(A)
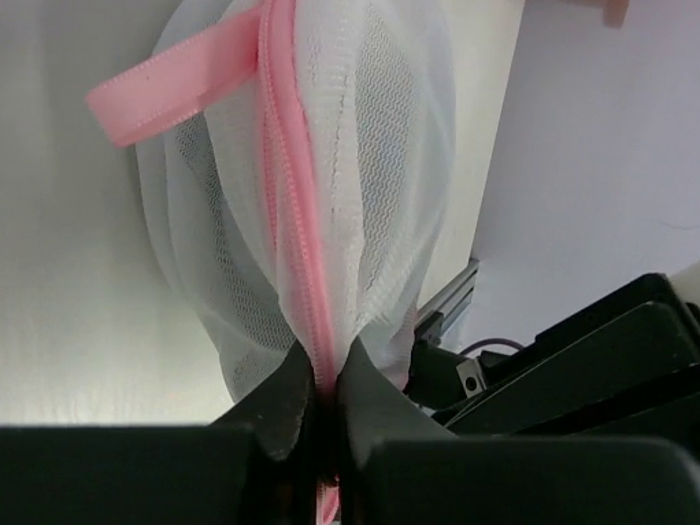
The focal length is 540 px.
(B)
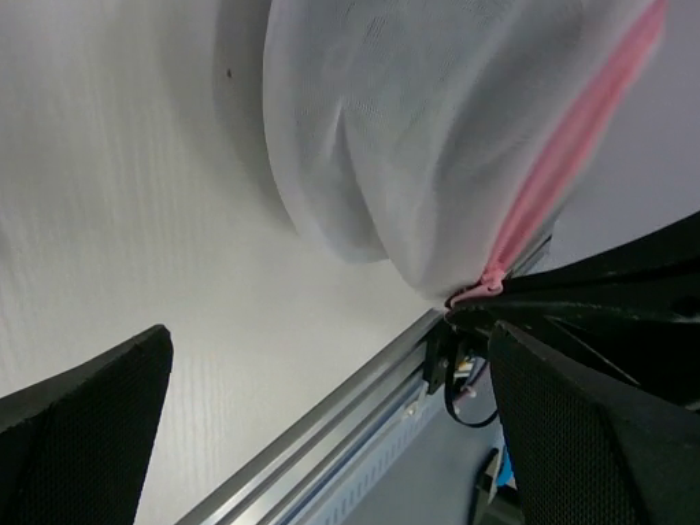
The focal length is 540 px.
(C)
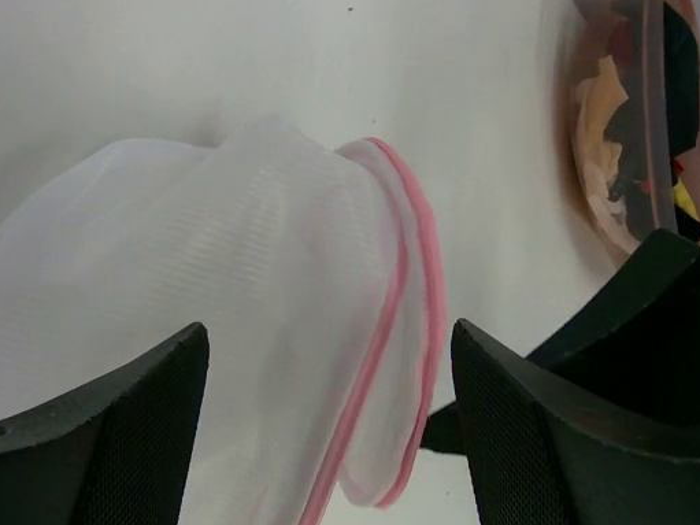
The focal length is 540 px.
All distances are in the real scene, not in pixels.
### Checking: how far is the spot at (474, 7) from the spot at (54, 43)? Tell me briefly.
Roughly 0.400 m in a straight line.

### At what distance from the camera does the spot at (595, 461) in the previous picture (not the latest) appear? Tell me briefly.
About 0.089 m from the camera.

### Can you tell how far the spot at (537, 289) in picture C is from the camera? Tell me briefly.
Roughly 0.574 m.

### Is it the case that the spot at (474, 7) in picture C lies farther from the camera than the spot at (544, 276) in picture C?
Nope

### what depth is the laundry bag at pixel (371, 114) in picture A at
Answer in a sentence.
It's about 0.130 m away.

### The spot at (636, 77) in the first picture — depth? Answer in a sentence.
It's about 0.677 m away.

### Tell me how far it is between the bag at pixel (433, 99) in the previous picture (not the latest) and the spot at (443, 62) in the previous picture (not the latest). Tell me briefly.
Straight line: 0.012 m.

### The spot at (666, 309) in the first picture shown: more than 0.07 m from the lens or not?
Yep

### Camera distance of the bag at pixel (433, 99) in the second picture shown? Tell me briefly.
Close to 0.182 m.

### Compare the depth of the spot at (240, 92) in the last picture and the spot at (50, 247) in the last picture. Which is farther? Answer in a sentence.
The more distant is the spot at (240, 92) in the last picture.

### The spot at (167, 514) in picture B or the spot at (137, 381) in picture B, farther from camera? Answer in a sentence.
That's the spot at (167, 514) in picture B.

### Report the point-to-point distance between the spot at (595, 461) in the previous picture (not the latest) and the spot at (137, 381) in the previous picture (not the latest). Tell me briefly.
Looks like 0.094 m.

